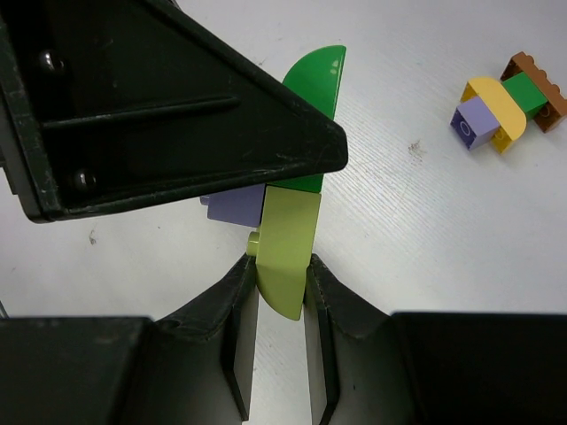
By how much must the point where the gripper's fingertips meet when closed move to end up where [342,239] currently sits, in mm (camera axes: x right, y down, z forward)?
(56, 5, 167)

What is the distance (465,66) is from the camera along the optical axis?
321 mm

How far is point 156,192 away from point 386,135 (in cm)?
27.3

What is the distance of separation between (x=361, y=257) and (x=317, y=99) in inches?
8.60

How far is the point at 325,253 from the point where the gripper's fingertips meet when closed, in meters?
0.174

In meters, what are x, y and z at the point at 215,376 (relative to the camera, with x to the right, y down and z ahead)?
(-0.012, 0.031, 0.065)

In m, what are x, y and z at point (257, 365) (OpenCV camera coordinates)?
(-0.021, 0.138, 0.312)

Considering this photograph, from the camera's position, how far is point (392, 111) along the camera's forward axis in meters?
0.330

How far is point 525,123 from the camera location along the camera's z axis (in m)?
0.295

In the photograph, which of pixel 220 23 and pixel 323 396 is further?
pixel 220 23

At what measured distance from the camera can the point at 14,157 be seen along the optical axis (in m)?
0.083

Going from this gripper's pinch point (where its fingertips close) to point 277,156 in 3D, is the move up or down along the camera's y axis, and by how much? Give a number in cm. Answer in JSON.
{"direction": "up", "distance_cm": 3.7}

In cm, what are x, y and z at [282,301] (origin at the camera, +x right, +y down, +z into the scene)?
(0.1, 3.3, 12.9)

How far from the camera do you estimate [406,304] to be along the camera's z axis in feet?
0.950

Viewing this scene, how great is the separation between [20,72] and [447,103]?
1.072ft

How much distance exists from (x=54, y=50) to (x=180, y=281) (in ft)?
0.957

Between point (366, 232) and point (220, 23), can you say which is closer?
point (366, 232)

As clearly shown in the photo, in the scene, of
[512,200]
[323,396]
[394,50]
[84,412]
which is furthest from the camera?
[394,50]

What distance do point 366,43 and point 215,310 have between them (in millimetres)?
348

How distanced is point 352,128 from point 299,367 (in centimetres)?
22.4

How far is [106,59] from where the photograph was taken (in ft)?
0.294

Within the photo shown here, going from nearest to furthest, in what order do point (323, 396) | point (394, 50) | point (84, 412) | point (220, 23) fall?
1. point (84, 412)
2. point (323, 396)
3. point (394, 50)
4. point (220, 23)

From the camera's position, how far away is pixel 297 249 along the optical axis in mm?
123

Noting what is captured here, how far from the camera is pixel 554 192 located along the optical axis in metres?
0.278

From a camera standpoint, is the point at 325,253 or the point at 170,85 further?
the point at 325,253

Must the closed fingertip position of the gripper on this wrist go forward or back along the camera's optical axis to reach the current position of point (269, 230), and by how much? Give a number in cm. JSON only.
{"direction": "back", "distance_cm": 2.7}

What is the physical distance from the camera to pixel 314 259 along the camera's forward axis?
132mm
